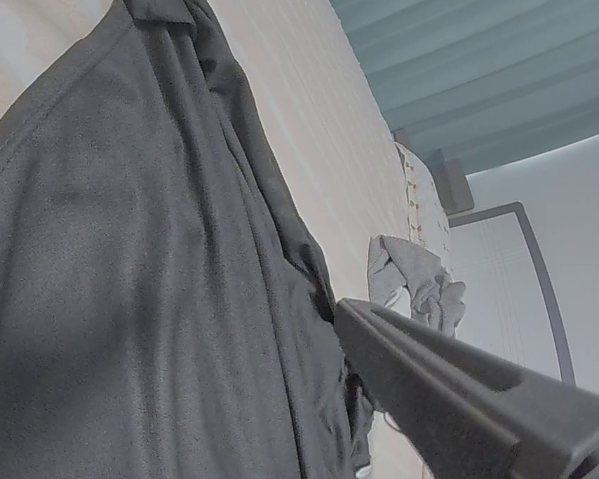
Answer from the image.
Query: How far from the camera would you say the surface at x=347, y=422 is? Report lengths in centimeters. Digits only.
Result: 42.9
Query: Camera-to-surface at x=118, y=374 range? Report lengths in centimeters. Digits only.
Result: 14.8
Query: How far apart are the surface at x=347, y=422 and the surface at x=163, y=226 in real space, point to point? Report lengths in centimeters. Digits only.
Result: 35.1
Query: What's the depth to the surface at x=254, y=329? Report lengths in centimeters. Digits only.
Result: 25.6
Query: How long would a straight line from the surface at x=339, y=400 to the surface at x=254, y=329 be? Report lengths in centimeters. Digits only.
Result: 20.6
